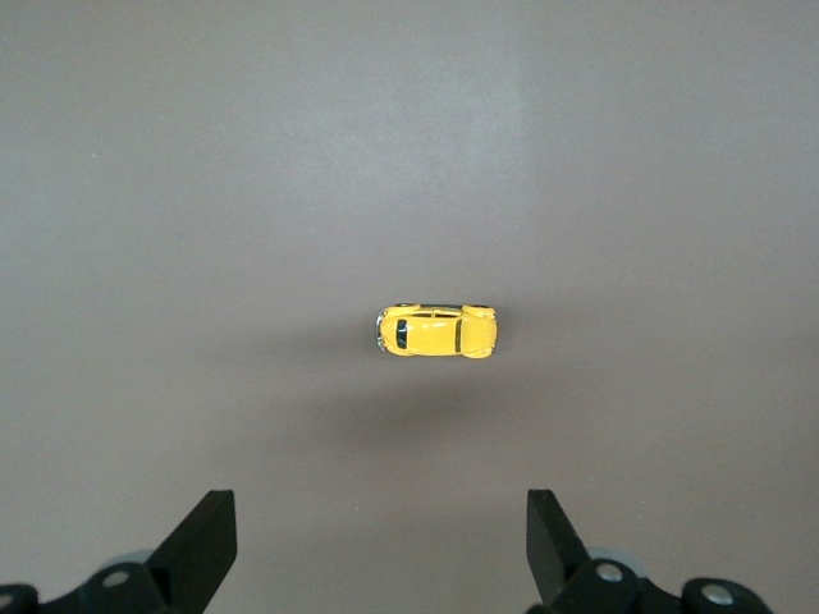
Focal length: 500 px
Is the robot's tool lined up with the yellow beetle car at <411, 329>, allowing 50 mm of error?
yes
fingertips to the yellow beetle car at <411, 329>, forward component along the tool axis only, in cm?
27.4 cm
